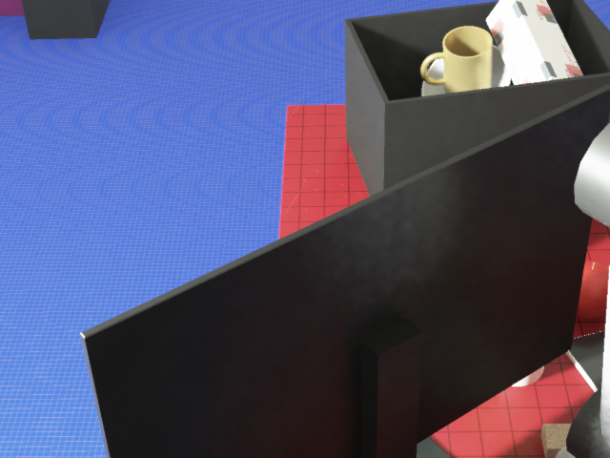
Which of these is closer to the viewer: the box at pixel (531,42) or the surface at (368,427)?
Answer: The surface at (368,427).
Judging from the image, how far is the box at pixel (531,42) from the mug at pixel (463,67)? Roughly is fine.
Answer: 0.1 meters.
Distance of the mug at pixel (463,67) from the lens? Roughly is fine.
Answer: 1.6 meters.
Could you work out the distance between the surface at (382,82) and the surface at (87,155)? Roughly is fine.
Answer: 1.9 meters.
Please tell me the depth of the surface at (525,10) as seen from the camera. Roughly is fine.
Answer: 1.6 meters.
